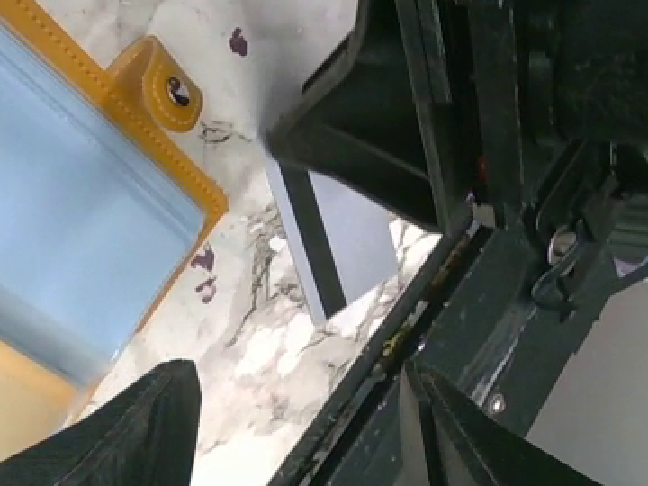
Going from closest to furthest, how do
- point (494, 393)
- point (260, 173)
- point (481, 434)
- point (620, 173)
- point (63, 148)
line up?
point (481, 434) → point (63, 148) → point (260, 173) → point (494, 393) → point (620, 173)

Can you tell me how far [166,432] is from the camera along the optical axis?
12.3cm

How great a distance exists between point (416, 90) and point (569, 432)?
352mm

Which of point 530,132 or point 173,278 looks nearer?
point 530,132

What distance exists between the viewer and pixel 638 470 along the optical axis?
545 mm

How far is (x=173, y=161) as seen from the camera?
0.24 meters

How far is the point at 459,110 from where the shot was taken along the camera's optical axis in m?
0.19

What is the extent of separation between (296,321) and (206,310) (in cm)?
4.5

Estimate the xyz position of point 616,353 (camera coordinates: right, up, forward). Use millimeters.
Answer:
(206, -78, 488)

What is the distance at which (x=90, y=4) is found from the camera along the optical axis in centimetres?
22.3

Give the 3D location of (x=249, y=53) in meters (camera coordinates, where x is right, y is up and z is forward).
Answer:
(-0.027, 0.069, 0.263)

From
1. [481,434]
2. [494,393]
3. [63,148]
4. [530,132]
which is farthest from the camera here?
[494,393]

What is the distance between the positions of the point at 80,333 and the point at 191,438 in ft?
0.30

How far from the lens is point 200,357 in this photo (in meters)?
0.27

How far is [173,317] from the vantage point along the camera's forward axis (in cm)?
25.5

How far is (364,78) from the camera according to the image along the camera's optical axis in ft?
0.69

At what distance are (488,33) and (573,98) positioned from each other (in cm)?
2.9

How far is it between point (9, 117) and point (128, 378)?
0.10m

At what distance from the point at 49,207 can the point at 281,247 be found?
9.9 centimetres

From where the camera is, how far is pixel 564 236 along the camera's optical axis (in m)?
0.41

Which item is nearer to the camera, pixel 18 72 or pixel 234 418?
pixel 18 72

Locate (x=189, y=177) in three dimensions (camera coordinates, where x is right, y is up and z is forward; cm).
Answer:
(-4.6, 2.2, 24.7)

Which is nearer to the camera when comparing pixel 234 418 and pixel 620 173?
pixel 234 418
